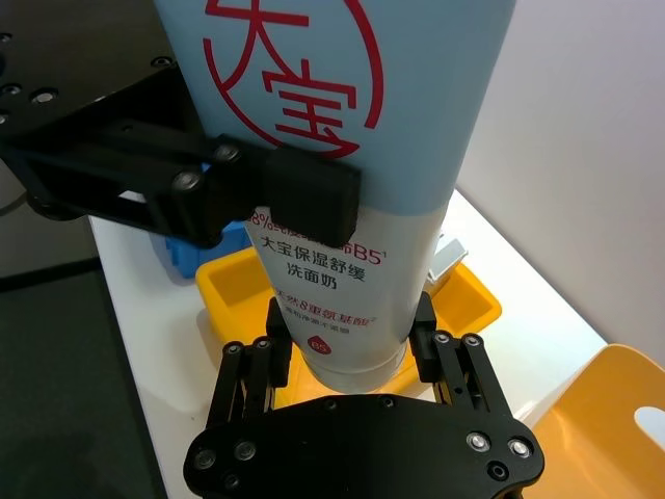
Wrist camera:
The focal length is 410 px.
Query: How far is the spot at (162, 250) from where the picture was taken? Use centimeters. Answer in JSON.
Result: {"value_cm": 44.1}
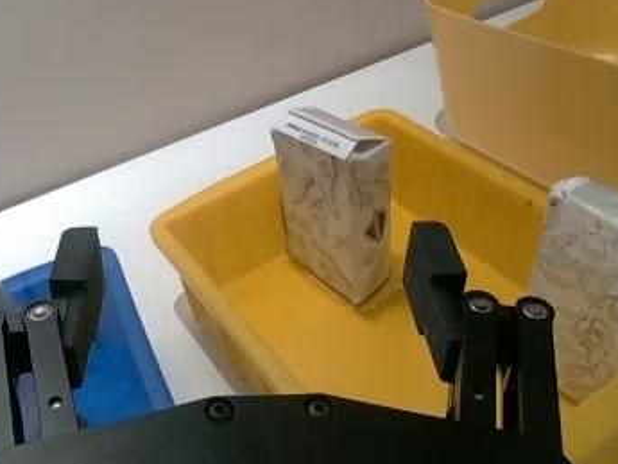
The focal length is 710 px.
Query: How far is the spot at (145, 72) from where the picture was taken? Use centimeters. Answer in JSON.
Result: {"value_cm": 55.0}
